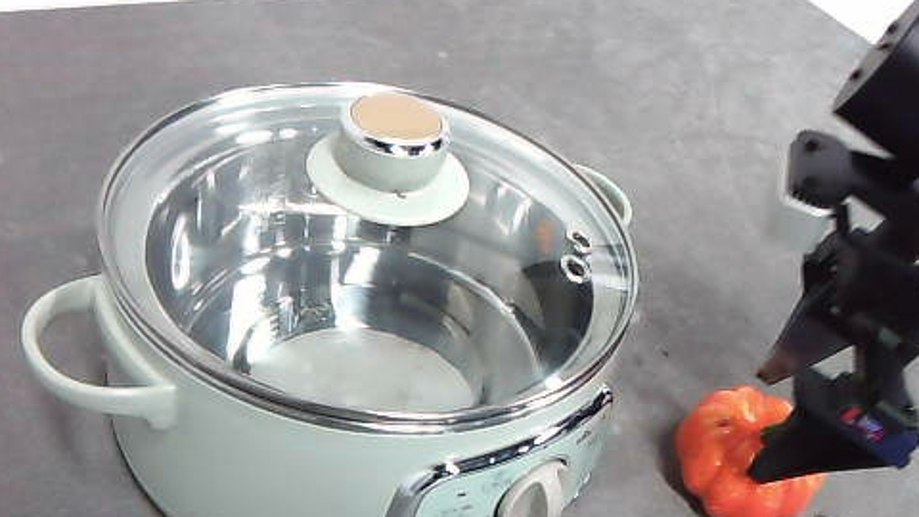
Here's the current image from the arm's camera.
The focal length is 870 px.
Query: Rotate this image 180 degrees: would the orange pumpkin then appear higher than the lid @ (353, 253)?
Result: Yes.
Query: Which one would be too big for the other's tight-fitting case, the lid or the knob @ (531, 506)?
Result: The lid.
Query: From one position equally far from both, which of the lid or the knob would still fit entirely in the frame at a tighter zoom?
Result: The knob.
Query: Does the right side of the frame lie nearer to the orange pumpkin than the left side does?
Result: Yes.
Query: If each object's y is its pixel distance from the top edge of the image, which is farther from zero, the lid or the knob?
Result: The knob.
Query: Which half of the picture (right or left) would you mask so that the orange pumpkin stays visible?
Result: Left.
